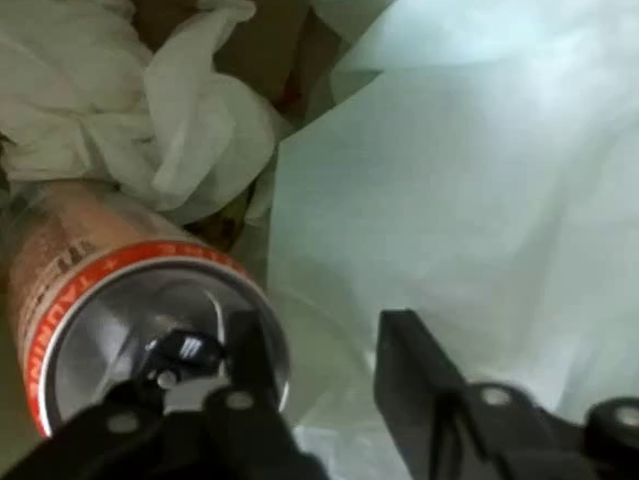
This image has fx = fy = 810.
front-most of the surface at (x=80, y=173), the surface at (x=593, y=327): surface at (x=593, y=327)
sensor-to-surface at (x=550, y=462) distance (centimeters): 10.8
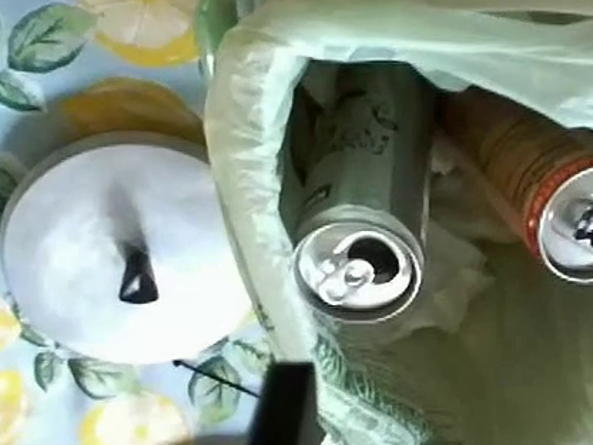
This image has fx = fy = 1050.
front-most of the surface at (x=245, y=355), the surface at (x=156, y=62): surface at (x=156, y=62)
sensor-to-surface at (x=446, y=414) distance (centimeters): 52.0
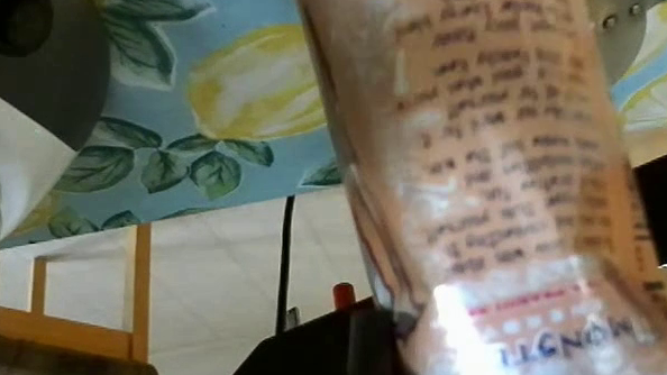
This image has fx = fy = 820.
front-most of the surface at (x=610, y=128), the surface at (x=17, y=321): surface at (x=610, y=128)
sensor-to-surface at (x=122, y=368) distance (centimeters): 157.1
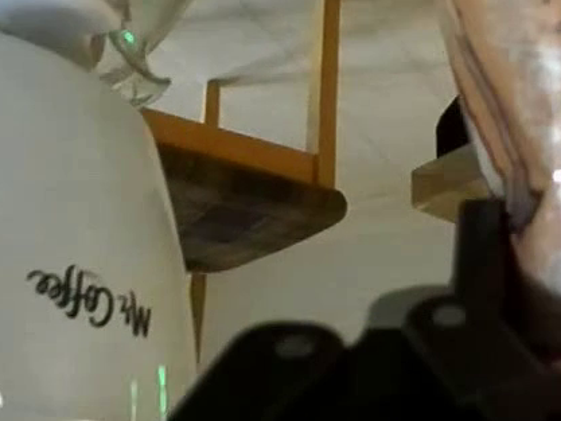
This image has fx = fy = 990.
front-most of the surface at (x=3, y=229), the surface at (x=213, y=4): surface at (x=3, y=229)
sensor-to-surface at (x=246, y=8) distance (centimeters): 196.1
